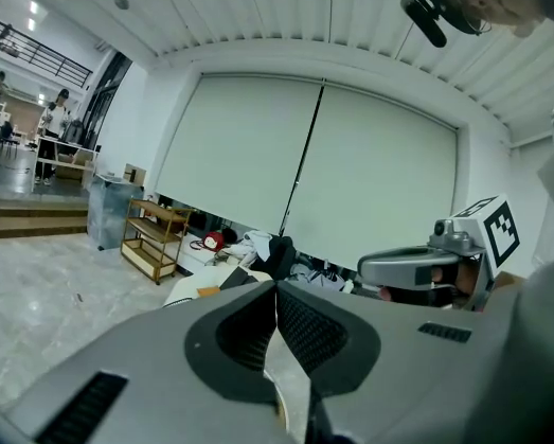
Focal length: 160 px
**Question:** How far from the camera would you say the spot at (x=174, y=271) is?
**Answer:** 5.0 feet

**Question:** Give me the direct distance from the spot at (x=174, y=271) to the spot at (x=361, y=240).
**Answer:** 6.4 feet

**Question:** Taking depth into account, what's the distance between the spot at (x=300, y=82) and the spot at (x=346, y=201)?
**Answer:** 4.7 feet

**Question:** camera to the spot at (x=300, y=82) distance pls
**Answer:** 4.6 feet

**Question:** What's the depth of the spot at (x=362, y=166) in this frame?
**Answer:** 4.6 feet

